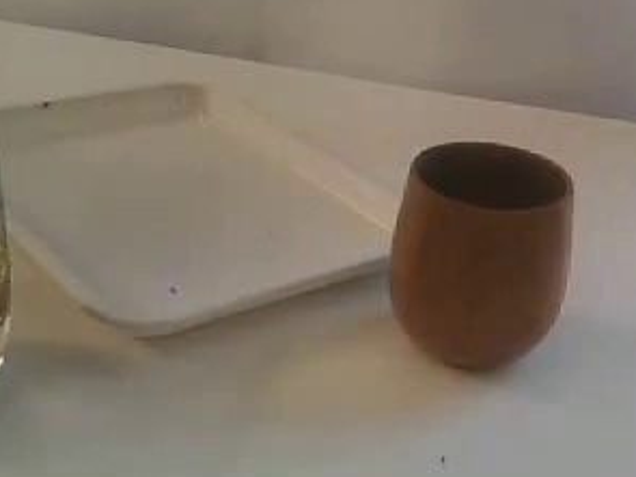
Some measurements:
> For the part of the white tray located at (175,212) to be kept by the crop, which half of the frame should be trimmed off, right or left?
right
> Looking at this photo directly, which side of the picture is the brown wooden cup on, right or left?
right
